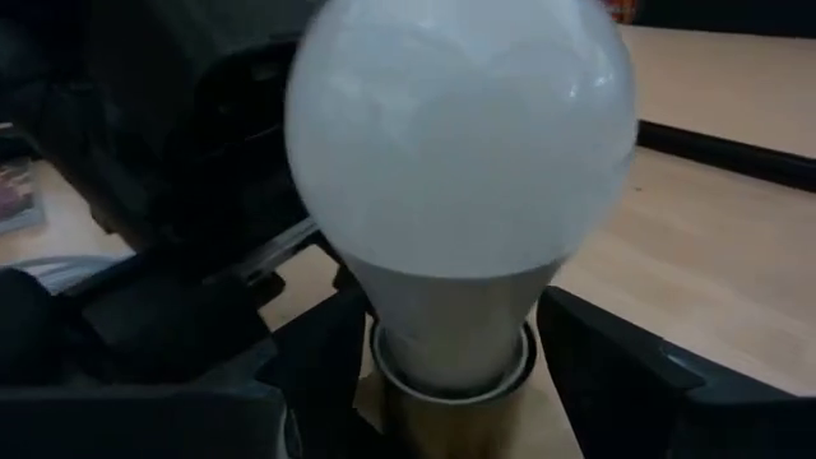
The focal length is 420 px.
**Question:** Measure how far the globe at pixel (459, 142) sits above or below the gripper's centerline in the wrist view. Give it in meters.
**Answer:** A correction of 0.048 m up.

